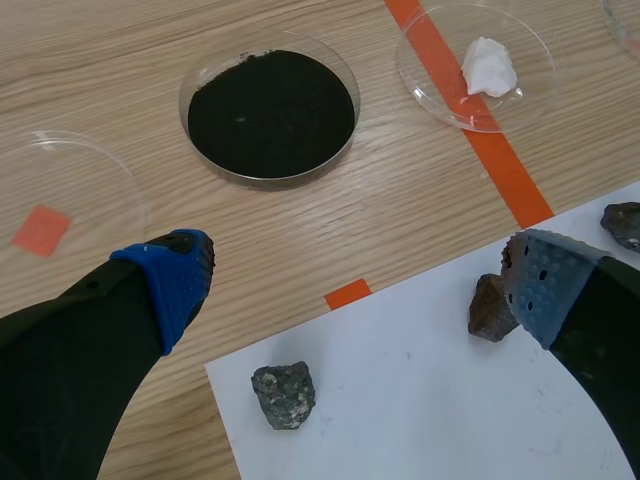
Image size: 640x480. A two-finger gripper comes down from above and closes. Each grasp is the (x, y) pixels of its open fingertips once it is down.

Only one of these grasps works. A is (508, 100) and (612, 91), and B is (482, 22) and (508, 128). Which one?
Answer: B

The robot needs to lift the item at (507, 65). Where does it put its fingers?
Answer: [[477, 31], [490, 117]]

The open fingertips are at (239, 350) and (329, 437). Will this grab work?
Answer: Yes

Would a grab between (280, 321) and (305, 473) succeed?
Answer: Yes

